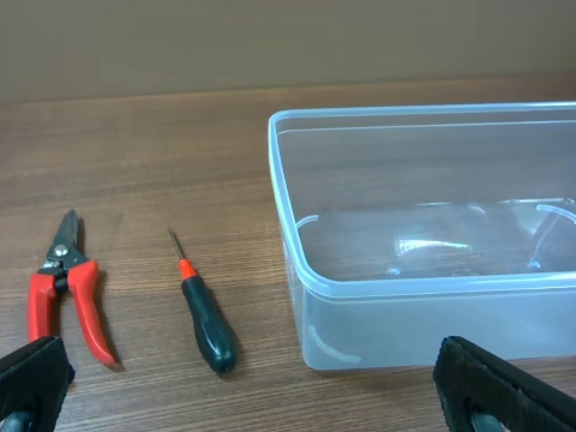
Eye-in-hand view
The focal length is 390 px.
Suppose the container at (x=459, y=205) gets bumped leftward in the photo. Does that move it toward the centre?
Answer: Yes
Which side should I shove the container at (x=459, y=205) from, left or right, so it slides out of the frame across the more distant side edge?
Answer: Right
